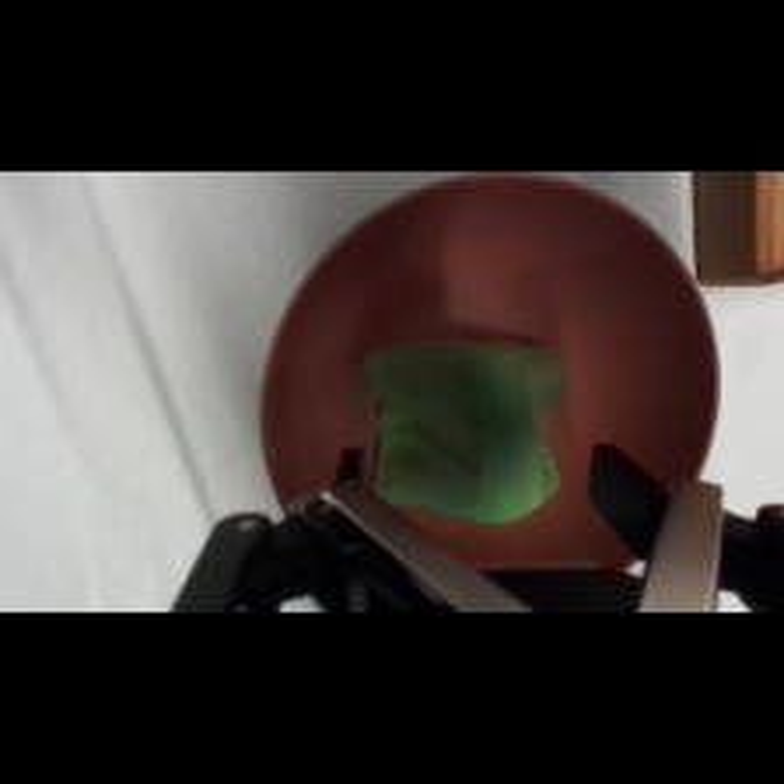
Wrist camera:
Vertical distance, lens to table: 21 cm.
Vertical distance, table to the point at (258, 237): 0 cm.
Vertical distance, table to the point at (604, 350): 2 cm.
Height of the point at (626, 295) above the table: 4 cm.
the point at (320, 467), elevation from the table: 3 cm.
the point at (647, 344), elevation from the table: 4 cm.
